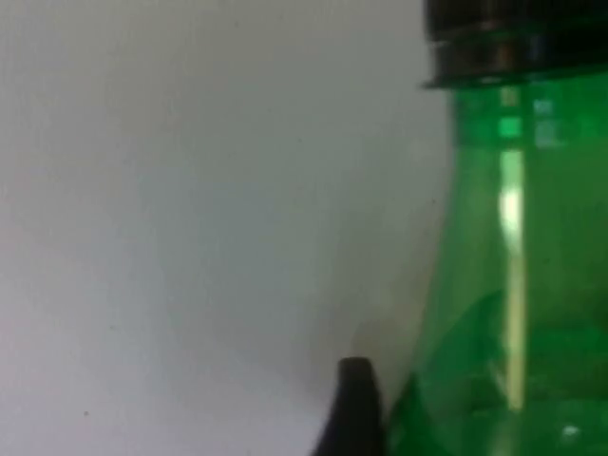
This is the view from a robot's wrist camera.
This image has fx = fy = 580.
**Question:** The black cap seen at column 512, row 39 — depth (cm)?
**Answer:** 10.4 cm, roughly.

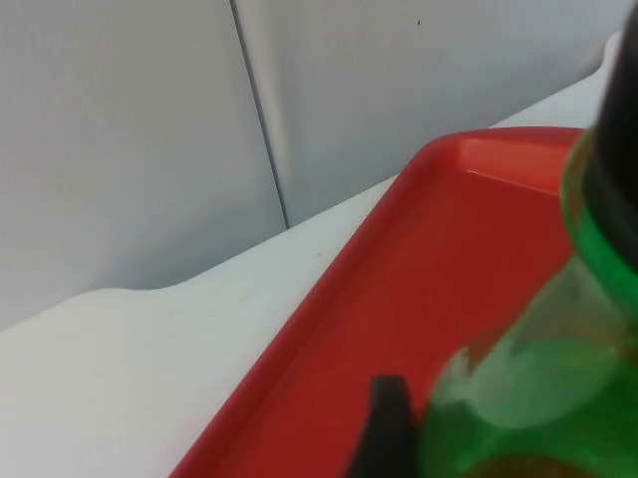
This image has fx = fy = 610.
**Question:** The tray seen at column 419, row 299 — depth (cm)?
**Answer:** 32.2 cm, roughly.

